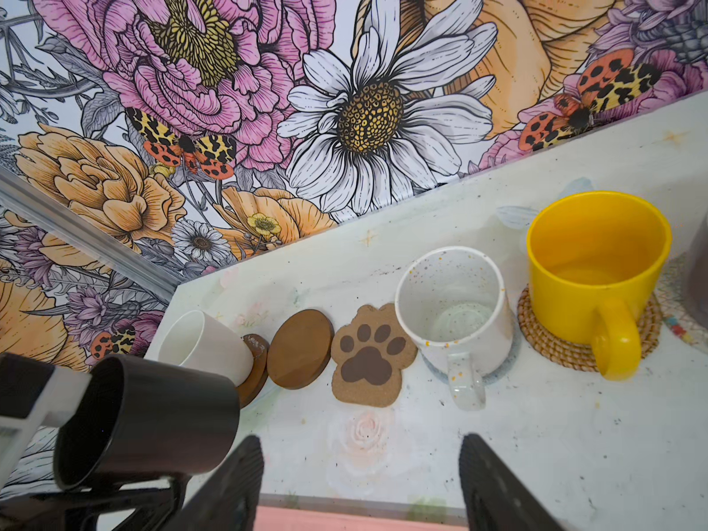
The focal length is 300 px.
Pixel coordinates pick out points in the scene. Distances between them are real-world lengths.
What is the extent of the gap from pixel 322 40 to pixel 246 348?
0.387 metres

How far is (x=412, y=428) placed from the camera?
0.293 metres

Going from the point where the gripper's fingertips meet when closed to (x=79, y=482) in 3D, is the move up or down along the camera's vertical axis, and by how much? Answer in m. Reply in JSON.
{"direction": "down", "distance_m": 0.076}

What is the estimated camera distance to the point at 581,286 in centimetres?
19.3

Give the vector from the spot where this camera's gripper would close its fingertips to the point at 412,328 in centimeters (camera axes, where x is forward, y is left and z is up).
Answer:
(17.5, -5.2, 0.1)

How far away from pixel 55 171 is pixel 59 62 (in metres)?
0.219

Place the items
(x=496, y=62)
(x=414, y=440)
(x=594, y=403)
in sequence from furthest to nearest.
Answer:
1. (x=496, y=62)
2. (x=414, y=440)
3. (x=594, y=403)

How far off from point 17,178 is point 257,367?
0.563m

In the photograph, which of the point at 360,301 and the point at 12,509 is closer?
the point at 12,509

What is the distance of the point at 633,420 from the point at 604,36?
0.371 m

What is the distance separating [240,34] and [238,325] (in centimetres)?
39.7

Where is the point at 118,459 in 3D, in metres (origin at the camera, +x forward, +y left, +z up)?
(0.190, 0.152, -0.118)

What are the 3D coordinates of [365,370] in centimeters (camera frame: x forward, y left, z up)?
(34.9, -1.4, -11.8)

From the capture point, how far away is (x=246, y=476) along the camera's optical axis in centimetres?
7.7

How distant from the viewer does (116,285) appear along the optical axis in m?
0.685

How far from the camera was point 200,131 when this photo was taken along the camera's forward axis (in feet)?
1.526

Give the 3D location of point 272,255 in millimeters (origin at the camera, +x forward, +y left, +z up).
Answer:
(600, 162, 15)

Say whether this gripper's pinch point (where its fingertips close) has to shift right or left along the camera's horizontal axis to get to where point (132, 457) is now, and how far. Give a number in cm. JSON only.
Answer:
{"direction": "left", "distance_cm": 14.9}

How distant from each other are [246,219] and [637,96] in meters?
0.619

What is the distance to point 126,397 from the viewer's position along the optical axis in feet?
0.642

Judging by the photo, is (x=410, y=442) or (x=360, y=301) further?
(x=360, y=301)

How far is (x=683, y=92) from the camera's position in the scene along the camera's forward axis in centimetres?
37.0

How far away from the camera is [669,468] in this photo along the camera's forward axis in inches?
7.70

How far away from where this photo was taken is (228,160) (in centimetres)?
49.9

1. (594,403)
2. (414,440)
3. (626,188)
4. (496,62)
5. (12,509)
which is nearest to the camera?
(12,509)

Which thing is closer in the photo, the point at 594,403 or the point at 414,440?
the point at 594,403

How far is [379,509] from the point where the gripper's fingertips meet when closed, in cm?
23.8
